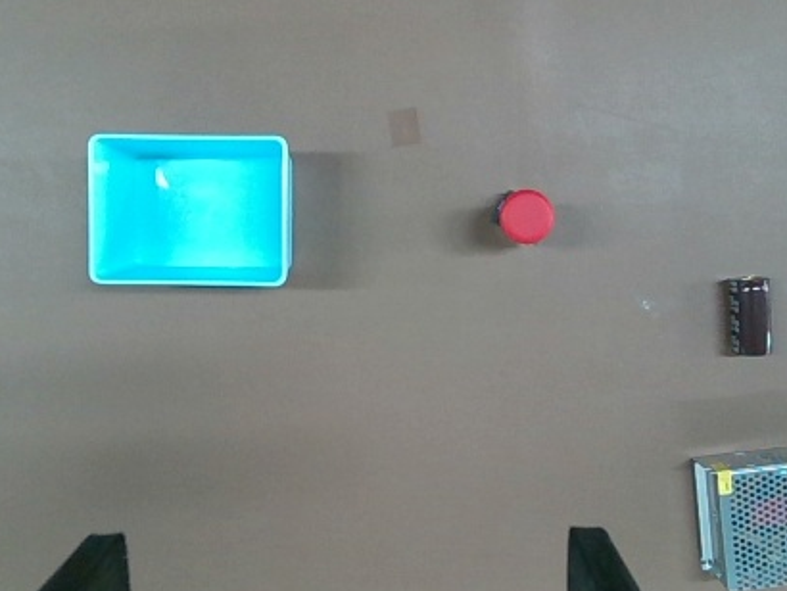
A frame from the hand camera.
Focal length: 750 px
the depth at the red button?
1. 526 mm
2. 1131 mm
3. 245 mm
1
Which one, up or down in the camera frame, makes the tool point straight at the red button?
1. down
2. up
2
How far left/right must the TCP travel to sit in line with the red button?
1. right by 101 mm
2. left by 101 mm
1
